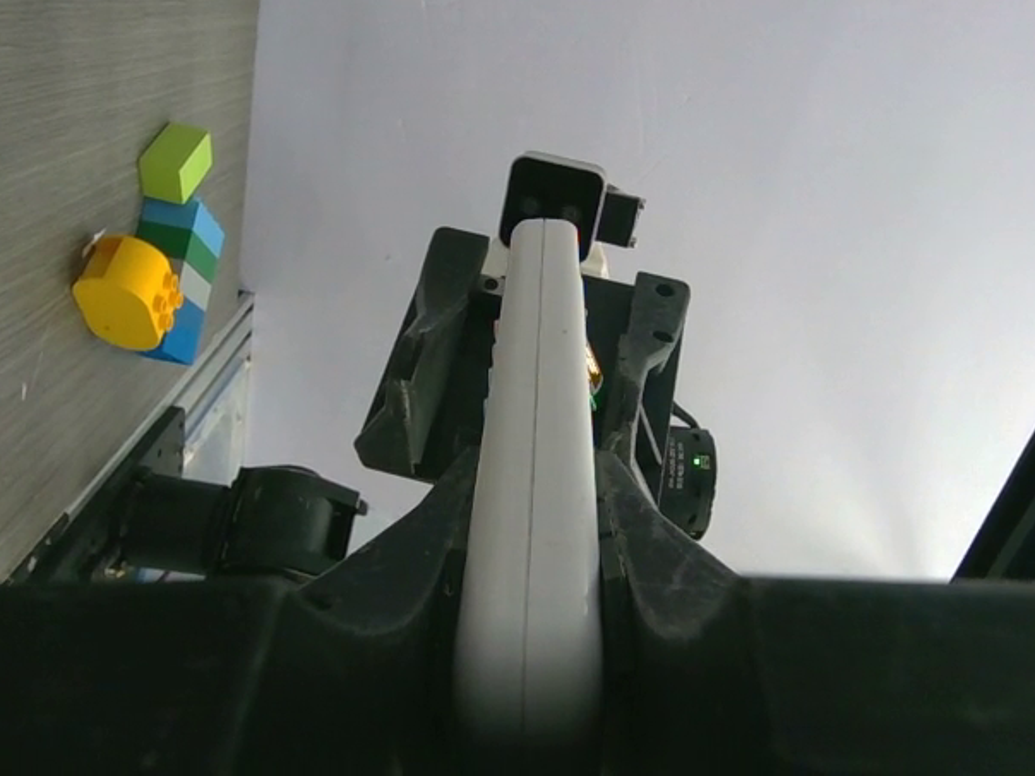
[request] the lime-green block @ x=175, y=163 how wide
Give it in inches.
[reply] 1.5 in
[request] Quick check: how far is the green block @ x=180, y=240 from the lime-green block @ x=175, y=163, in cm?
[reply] It comes to 4.6 cm.
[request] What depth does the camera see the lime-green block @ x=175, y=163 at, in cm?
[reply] It's about 44.3 cm away.
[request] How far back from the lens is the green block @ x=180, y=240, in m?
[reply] It's roughly 0.454 m from the lens.
